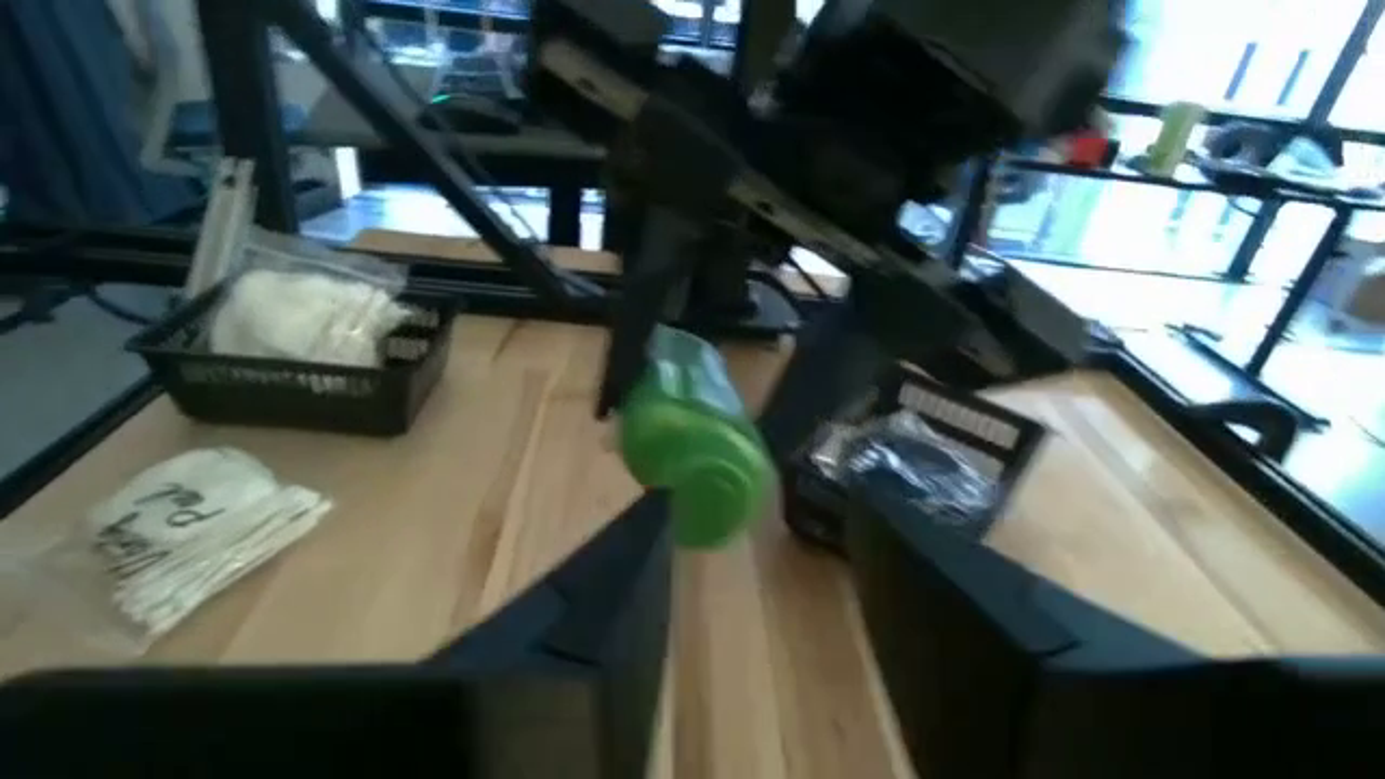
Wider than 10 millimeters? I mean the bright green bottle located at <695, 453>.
Yes

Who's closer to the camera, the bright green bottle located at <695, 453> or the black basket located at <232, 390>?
The bright green bottle

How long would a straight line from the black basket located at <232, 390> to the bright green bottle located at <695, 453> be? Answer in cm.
36.3 centimeters

